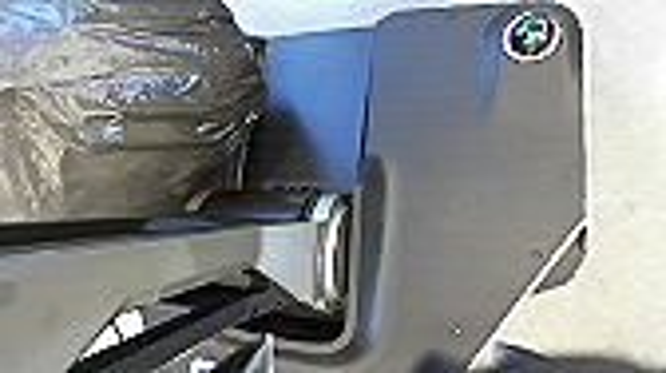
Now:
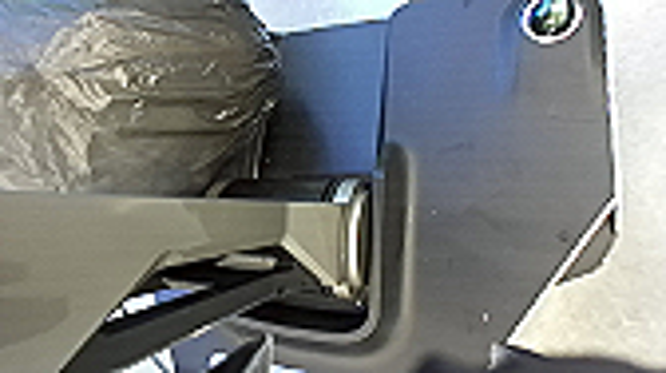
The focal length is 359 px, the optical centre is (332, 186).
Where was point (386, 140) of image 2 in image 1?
[366, 154]
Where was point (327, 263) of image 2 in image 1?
[302, 283]
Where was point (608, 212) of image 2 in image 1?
[580, 228]
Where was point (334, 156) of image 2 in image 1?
[318, 166]
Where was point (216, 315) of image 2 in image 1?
[188, 343]
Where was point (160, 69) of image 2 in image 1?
[139, 85]
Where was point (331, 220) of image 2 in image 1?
[306, 240]
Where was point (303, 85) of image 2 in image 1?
[287, 94]
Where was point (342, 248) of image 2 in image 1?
[319, 265]
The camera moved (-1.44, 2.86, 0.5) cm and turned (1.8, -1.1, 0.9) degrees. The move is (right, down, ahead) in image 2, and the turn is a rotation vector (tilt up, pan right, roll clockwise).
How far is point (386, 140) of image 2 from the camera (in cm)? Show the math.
Match in image 1: (366, 154)
Lens distortion: small
Without the rotation = (366, 154) rotated by (-1.8, 1.1, -0.9) degrees = (372, 165)
Shift in y = 165 - 140 = 25 px
Pixels from centre = 165 - 186 = -21 px
Depth = (focal length · move down - pixels from centre · move ahead) / shift = (359 · 2.86 - (-21) · 0.5) / 25 = (1026.74 - (-10.5)) / 25 = 1037.24 / 25 = 41.5 cm
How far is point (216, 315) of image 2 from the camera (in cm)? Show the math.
Match in image 1: (188, 343)
Lens distortion: small
Without the rotation = (188, 343) rotated by (-1.8, 1.1, -0.9) degrees = (197, 358)
Shift in y = 358 - 315 = 43 px
Pixels from centre = 358 - 186 = 172 px
Depth = (focal length · move down - pixels from centre · move ahead) / shift = (359 · 2.86 - 172 · 0.5) / 43 = (1026.74 - 86) / 43 = 940.74 / 43 = 21.9 cm
